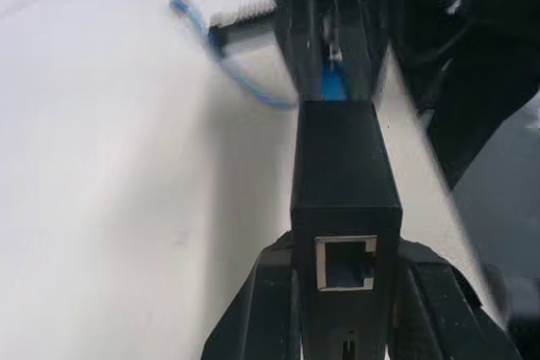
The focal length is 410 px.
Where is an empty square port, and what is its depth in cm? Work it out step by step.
Pixel: (345, 261)
Opposite edges: (316, 263), (375, 263)
Size in pixels = 375 − 316 = 59 px
Physical size ≈ 1.1 cm
Distance = focal length × physical size ÷ size in pixels = 410 × 1.1 ÷ 59 = 7.6 cm
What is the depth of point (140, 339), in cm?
16.4
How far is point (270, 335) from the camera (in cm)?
6.4
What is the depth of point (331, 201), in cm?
7.5
